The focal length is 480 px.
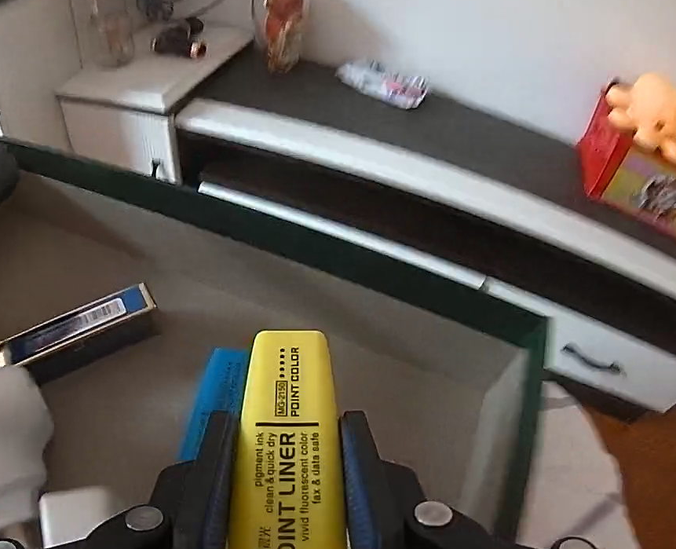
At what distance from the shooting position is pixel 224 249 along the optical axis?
19.3 centimetres

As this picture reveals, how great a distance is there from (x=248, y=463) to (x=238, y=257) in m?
0.11

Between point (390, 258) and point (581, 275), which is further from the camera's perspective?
point (581, 275)

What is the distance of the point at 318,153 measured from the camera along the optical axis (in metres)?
0.82

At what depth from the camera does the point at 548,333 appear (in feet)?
0.51

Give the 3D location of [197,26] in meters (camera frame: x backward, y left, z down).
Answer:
(-0.999, 0.313, -0.590)

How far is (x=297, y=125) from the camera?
87.1 cm

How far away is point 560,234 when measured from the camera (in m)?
0.78

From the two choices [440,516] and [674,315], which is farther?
[674,315]

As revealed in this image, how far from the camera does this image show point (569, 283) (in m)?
0.86

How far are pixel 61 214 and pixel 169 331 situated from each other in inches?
3.48

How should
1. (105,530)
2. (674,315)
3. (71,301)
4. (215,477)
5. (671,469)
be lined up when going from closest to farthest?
1. (105,530)
2. (215,477)
3. (71,301)
4. (674,315)
5. (671,469)

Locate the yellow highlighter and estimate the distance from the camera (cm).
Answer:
[286, 523], 9.0 cm

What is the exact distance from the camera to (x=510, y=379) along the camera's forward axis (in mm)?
173

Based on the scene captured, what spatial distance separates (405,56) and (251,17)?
14.74 inches

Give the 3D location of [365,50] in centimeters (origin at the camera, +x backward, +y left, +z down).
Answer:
(-102.8, -7.3, -51.2)

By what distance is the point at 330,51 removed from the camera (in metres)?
1.05

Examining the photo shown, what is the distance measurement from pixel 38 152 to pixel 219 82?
33.42 inches
